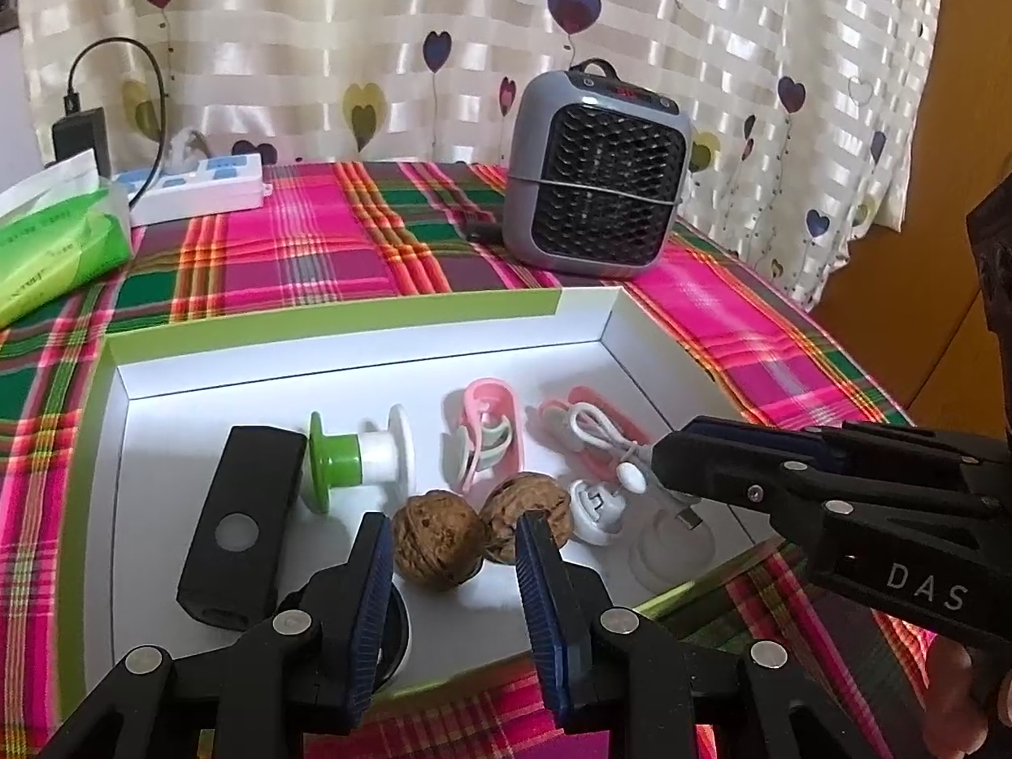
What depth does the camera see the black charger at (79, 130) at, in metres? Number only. 0.256
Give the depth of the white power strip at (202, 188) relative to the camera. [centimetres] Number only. 31.6
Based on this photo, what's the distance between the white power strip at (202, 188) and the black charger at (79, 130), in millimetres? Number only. 120
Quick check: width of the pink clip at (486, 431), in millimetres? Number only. 23
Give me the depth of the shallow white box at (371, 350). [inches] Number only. 8.4
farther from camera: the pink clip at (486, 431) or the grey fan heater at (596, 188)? grey fan heater
